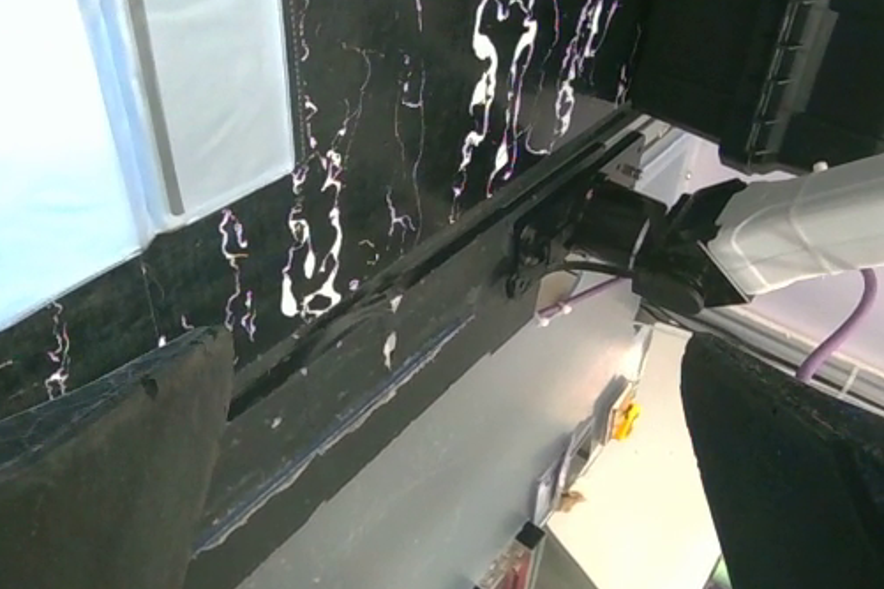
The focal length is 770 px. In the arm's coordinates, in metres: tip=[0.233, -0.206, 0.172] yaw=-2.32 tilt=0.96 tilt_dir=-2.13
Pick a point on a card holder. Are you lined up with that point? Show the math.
Card holder: pixel (55, 108)
Where the gripper would land if it went straight down: (31, 110)
Offset right in the picture: about 0.006 m
Offset up in the picture: about -0.002 m
Picture right, in the arm's axes = (cos(yaw), sin(yaw)) = (cos(-2.32), sin(-2.32)) = (-0.681, -0.732)
Picture up, in the arm's axes = (-sin(yaw), cos(yaw)) = (0.732, -0.681)
Move = offset right * picture right + offset up * picture up = 0.006 * (-0.681, -0.732) + (-0.002) * (0.732, -0.681) = (-0.006, -0.003) m
Target = tip + move = (0.233, -0.206) + (-0.006, -0.003) = (0.227, -0.209) m
Length of the move = sqrt((-0.006)^2 + (-0.003)^2) = 0.007 m
Lined up (within 0.02 m)? 0.007 < 0.02, so yes
